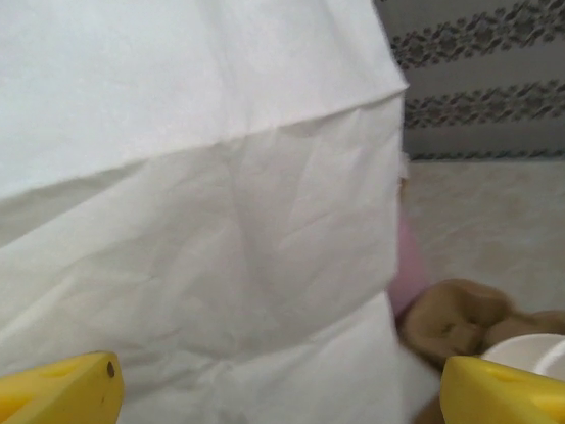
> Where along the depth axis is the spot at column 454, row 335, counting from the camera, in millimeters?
466 millimeters
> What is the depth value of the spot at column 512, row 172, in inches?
27.0 inches
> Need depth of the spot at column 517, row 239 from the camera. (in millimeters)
575 millimeters
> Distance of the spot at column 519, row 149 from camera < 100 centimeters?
yes
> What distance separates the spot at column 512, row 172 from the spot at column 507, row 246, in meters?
0.176 meters
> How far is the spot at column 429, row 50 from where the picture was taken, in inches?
29.1 inches
